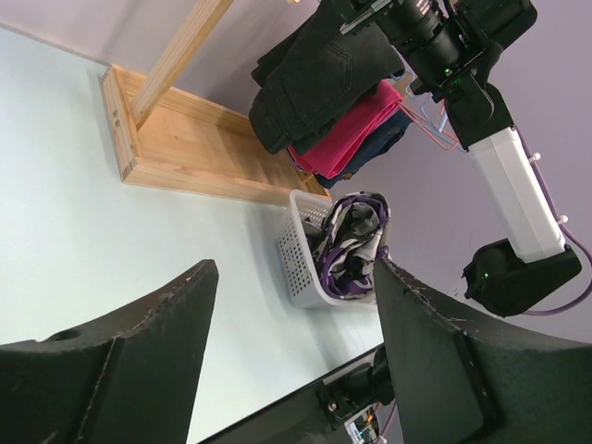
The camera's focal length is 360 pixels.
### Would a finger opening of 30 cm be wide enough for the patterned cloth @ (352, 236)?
Yep.

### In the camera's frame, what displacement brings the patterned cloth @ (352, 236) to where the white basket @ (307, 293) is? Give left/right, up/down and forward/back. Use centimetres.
Left: 9.0 cm, then down: 10.9 cm, then back: 2.5 cm.

